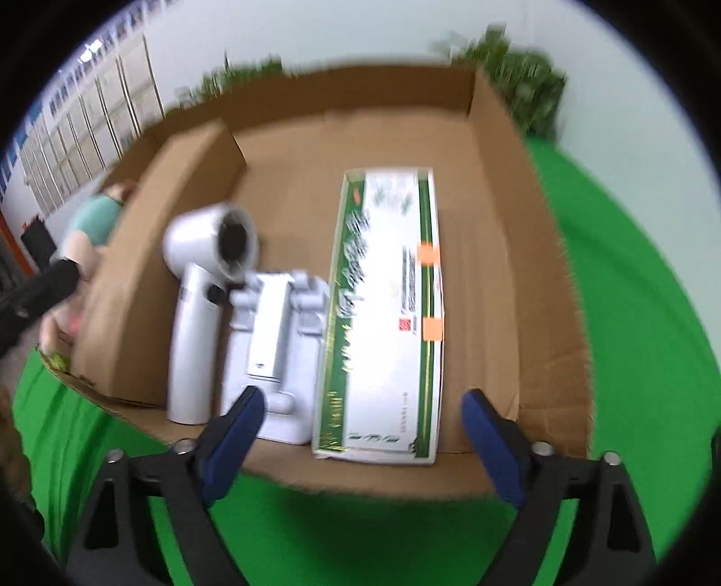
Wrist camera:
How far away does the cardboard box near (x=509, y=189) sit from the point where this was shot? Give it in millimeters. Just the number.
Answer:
167
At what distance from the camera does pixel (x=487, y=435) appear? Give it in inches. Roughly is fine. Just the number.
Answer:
3
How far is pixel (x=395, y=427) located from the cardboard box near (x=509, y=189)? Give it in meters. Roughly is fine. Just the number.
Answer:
0.18
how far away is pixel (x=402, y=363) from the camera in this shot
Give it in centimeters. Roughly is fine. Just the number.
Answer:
14
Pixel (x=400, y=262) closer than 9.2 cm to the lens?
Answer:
No
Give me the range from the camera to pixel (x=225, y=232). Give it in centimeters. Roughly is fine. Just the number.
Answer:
18
